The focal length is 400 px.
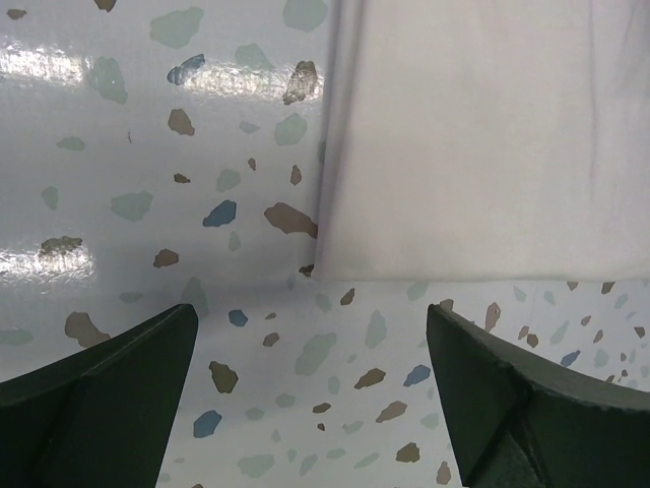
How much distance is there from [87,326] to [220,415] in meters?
0.075

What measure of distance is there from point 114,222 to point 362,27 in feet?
0.428

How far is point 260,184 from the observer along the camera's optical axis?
171 millimetres

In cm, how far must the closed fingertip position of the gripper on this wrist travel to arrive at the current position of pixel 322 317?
5.3

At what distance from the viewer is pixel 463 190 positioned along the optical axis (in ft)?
0.697

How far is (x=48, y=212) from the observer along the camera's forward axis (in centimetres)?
14.5

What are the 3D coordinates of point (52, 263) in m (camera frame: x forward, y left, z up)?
(0.150, 0.107, -0.006)

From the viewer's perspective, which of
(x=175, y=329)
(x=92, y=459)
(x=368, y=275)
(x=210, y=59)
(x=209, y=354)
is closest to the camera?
(x=92, y=459)

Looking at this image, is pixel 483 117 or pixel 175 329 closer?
pixel 175 329

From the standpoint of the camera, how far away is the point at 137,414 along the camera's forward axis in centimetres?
10.2

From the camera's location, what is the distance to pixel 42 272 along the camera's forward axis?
14.9 centimetres

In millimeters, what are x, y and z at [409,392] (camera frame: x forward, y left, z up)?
(236, -47, -87)

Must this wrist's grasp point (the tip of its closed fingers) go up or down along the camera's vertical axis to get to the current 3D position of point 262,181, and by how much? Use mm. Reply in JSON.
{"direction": "up", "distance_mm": 53}

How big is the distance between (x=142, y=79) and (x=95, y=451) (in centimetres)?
12.4

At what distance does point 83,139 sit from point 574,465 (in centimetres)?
16.9

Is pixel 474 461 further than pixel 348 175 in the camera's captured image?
No

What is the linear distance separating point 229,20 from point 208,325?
0.416 ft

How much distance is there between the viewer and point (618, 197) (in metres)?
0.262

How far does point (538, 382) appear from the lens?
76 mm

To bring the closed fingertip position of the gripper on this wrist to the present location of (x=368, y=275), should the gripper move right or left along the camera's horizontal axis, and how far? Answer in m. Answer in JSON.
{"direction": "right", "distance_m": 0.027}

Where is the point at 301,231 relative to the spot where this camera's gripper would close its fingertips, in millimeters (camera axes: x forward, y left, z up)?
(36, 6, 32)

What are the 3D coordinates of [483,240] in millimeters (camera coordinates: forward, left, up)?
(227, -87, 4)

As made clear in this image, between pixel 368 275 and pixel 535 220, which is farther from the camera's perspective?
pixel 535 220

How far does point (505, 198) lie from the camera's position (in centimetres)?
22.5

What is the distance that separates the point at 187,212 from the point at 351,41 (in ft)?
0.333

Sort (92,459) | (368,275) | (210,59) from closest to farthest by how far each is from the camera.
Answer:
(92,459)
(210,59)
(368,275)

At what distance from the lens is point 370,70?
0.176 m
